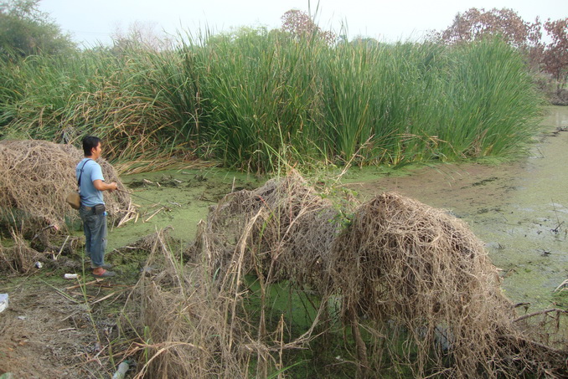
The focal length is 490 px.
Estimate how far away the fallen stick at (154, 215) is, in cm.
498.6
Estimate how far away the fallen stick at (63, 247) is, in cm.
400.6
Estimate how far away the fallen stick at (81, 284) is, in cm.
348.0
